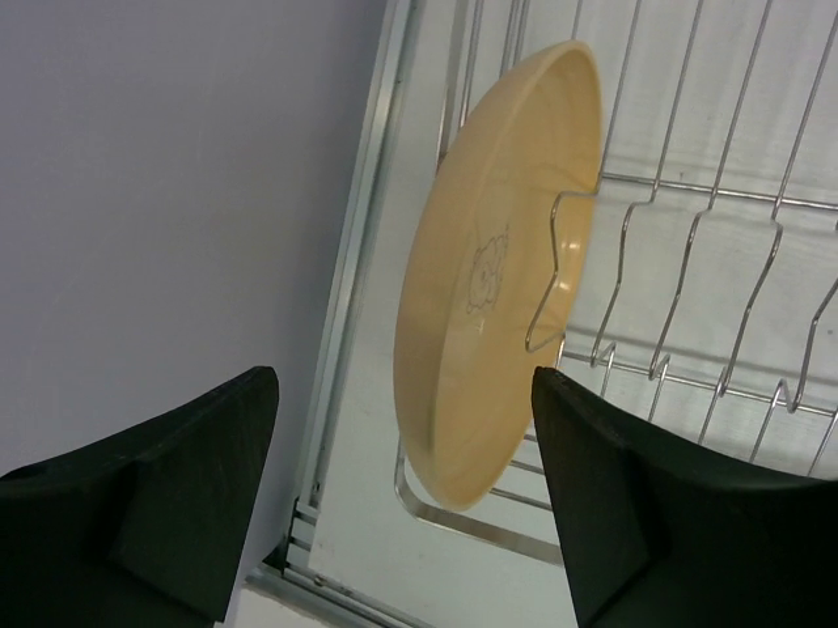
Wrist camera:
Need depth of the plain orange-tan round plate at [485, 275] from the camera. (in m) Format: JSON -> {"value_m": 0.221}
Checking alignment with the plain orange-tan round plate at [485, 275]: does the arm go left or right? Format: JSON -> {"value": "right"}
